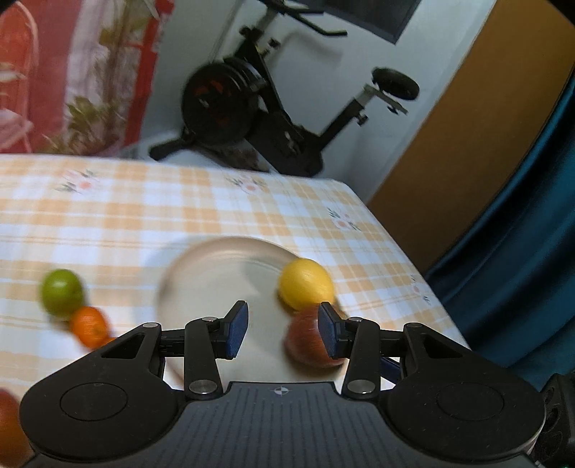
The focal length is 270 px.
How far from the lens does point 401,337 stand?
9.2 cm

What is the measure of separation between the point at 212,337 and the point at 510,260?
0.652 metres

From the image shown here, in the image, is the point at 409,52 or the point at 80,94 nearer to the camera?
the point at 80,94

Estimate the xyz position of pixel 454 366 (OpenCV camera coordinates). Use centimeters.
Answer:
(5.0, 3.5, 6.0)

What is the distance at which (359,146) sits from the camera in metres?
1.270

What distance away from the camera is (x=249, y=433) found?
45mm

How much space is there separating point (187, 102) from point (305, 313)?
1.377 metres

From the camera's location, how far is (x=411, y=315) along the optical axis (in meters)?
0.363

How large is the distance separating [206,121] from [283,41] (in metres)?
0.606

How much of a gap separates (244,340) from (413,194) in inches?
28.06

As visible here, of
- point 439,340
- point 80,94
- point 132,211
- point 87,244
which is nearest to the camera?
point 439,340

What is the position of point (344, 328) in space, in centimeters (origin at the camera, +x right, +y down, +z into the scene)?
(2.7, 3.7, 11.0)

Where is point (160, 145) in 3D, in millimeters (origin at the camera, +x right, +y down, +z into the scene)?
(-636, -515, 1242)

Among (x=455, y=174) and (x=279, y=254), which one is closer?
(x=279, y=254)

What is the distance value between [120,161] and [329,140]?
35.09 inches

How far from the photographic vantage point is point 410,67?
3.155ft

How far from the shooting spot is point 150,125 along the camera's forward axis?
1.248m

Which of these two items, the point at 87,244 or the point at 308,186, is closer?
the point at 87,244

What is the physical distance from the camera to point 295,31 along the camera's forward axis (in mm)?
1079

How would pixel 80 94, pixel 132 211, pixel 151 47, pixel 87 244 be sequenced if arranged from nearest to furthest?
pixel 87 244
pixel 132 211
pixel 80 94
pixel 151 47

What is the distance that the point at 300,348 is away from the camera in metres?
0.222

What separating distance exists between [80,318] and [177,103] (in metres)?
1.485

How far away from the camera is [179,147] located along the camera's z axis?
1305 mm
